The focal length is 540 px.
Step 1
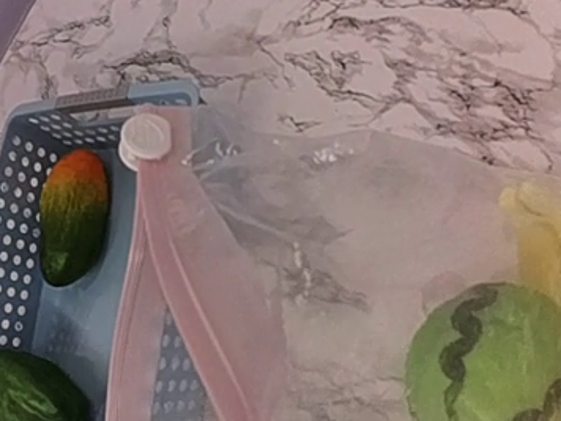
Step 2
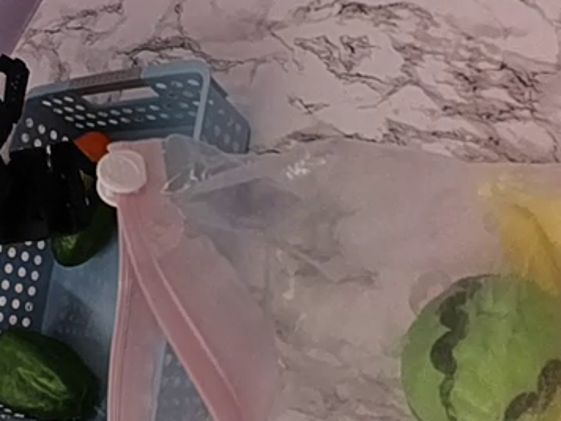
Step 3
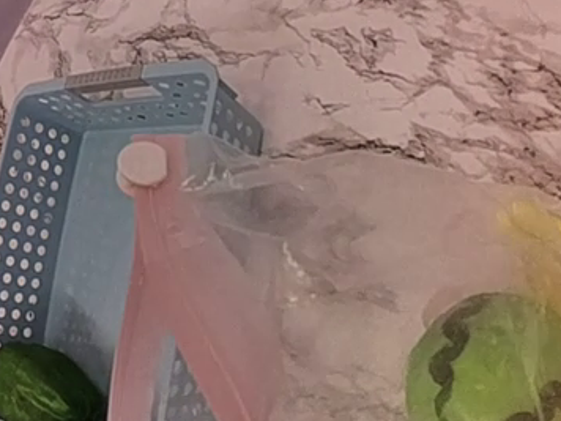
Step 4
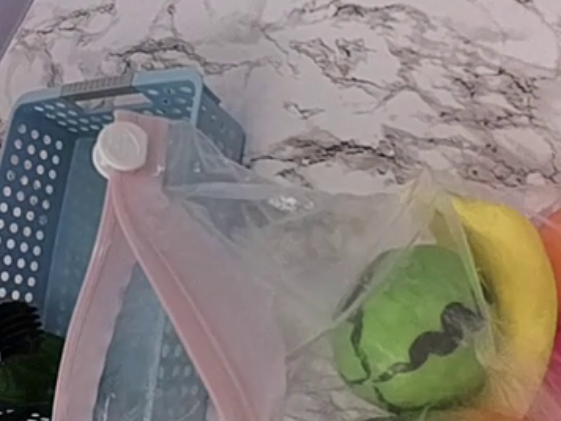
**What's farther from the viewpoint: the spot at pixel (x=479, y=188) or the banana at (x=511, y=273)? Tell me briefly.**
Farther: the spot at pixel (x=479, y=188)

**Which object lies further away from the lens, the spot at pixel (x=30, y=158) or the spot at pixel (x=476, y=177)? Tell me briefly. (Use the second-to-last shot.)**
The more distant is the spot at pixel (x=30, y=158).

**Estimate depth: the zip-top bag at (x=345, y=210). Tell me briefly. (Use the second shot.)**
Approximately 38.3 centimetres.

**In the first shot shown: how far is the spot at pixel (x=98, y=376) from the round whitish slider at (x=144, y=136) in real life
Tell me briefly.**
I'd say 34.0 centimetres.

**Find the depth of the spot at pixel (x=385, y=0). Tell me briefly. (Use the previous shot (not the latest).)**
That's 38.8 centimetres.

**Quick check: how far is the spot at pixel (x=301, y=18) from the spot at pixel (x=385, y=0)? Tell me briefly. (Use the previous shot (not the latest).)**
~6.9 centimetres

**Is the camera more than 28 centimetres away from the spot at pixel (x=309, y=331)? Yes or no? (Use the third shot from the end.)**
Yes.

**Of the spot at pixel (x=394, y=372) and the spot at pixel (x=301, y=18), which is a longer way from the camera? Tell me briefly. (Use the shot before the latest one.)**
It would be the spot at pixel (x=301, y=18).

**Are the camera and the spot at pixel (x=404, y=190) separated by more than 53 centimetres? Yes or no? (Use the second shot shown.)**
No.

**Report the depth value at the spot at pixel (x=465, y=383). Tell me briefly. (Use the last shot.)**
That's 21.3 centimetres.

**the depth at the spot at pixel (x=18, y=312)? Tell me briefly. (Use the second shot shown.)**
I'd say 44.7 centimetres.

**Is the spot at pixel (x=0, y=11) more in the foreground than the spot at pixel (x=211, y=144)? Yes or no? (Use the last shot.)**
No.

